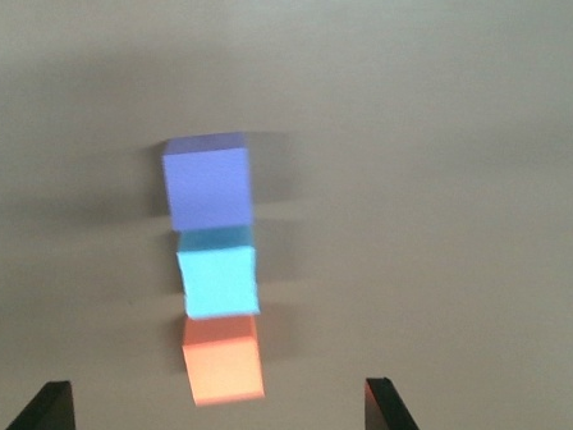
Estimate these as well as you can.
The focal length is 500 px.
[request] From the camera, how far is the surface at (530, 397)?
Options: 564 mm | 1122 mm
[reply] 564 mm
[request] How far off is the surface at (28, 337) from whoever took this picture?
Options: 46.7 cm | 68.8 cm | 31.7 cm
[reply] 46.7 cm
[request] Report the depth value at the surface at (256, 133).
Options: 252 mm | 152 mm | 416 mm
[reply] 416 mm
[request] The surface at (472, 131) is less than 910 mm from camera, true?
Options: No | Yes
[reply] Yes
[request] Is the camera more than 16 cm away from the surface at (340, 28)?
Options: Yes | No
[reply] Yes
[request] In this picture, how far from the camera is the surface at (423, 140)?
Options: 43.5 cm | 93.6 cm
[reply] 43.5 cm
